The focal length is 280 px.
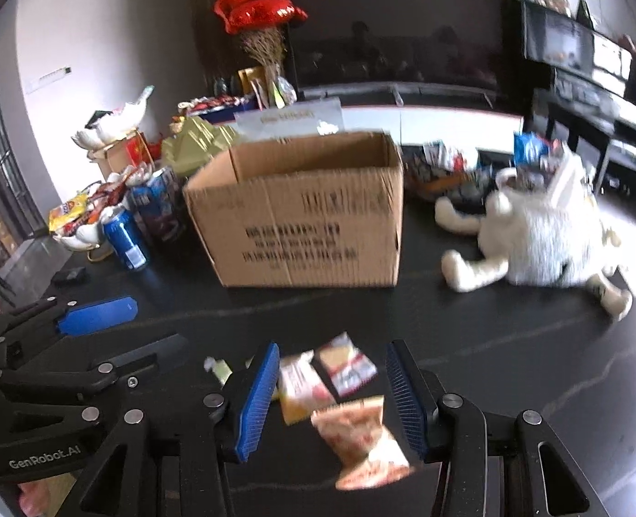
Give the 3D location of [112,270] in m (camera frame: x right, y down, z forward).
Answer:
(-0.418, 0.020, 0.463)

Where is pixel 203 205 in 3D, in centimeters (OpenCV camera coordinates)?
(-12.5, -5.8, 28.7)

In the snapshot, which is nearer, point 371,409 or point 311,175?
point 371,409

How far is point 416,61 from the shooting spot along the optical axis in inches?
47.73

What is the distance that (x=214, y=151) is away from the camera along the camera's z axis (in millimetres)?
497

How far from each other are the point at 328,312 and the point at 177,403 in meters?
0.209

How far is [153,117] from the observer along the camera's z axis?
232.2cm

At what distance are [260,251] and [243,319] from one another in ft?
0.291

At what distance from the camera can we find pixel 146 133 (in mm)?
2276

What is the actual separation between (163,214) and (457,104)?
4.625 ft

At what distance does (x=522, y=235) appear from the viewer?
0.893 ft

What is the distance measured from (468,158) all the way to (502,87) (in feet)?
4.540

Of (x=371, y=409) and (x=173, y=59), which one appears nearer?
(x=371, y=409)

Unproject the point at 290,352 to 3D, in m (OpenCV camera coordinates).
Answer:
(-0.031, 0.102, 0.295)

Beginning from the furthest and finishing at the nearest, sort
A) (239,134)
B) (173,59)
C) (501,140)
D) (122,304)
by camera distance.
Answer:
(173,59)
(501,140)
(239,134)
(122,304)

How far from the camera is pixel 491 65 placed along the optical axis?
3.601 ft

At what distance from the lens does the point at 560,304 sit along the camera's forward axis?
0.270m

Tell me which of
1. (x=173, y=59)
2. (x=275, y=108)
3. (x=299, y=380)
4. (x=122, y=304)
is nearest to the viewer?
(x=122, y=304)

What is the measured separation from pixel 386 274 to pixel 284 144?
0.229 metres

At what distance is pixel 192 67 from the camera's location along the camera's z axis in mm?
2658

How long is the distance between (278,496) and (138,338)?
0.284 meters

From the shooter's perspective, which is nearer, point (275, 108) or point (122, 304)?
point (122, 304)

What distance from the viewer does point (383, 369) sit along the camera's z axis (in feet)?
0.866
